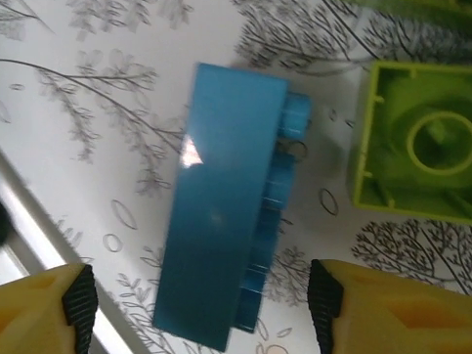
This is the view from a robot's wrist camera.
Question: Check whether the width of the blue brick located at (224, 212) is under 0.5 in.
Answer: no

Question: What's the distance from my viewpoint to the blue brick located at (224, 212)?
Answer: 8 cm

